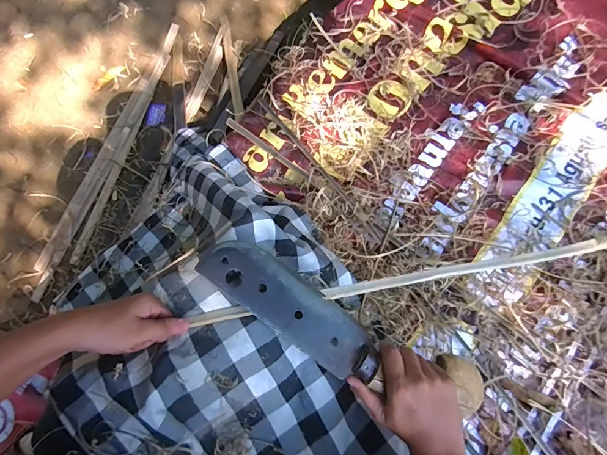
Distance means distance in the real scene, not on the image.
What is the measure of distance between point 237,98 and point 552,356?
3.238 feet

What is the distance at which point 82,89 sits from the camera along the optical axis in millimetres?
1164

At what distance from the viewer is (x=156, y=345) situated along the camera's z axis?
16.33 inches

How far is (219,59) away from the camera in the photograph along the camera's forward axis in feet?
3.82

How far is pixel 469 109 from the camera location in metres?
0.69

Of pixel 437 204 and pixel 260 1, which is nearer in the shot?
pixel 437 204

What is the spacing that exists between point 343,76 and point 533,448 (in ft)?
2.36

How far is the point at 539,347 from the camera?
578mm

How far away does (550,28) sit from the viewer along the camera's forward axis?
0.72m

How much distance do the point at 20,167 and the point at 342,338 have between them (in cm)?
125.8

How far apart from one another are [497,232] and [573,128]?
269 mm

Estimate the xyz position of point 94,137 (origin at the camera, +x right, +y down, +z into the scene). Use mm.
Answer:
(-699, -302, 1119)

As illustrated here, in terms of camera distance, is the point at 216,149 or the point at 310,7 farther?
the point at 310,7

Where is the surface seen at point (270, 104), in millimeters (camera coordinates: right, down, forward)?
(-69, -250, 702)

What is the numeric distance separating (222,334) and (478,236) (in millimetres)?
475

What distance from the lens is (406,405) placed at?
0.38 metres

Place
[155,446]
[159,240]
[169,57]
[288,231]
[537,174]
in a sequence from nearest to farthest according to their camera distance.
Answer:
[155,446], [288,231], [159,240], [537,174], [169,57]

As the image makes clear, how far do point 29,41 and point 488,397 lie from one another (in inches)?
67.09

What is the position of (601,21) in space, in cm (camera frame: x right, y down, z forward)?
(60.1, -41.9, 73.3)

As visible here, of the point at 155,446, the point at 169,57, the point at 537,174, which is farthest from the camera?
the point at 169,57

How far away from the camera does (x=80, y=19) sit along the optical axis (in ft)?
3.95

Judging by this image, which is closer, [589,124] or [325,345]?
[325,345]

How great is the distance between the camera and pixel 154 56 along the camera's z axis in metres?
1.17
